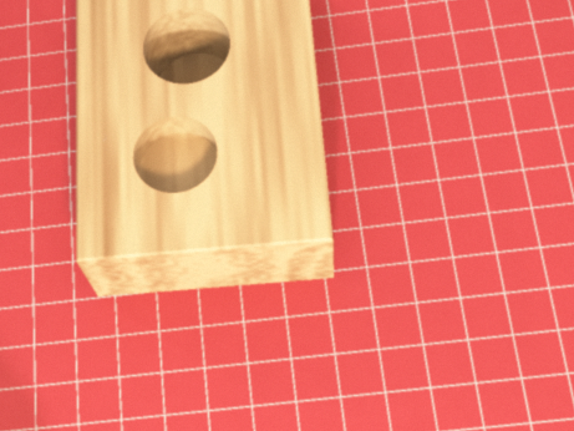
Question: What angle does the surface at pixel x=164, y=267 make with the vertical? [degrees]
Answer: 0 degrees

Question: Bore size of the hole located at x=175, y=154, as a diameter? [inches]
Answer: 0.7 inches

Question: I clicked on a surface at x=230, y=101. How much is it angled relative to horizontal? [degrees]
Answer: 0 degrees

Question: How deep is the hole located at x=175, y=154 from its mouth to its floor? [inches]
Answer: 0.3 inches

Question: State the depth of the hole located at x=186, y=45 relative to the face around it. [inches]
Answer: 0.8 inches

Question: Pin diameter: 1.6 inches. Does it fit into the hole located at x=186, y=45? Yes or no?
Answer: No

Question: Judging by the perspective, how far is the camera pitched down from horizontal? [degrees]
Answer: 67 degrees

